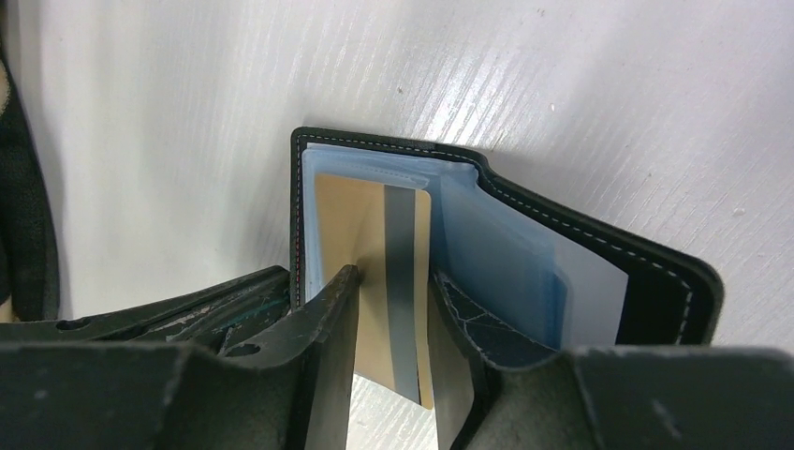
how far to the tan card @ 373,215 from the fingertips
2.3 cm

